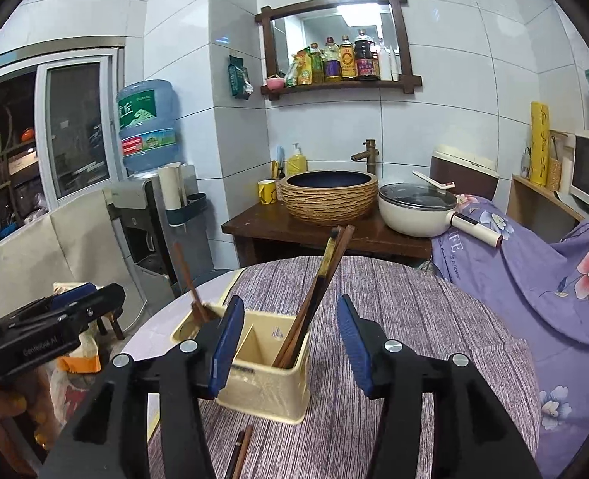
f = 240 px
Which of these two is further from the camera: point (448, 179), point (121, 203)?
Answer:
point (121, 203)
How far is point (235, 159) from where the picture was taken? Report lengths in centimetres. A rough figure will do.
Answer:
99
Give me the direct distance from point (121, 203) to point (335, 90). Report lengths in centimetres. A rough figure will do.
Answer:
111
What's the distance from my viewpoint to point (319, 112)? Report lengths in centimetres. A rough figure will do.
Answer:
104
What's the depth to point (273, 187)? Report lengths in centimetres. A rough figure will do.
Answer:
114
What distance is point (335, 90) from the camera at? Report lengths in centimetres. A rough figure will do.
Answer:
96
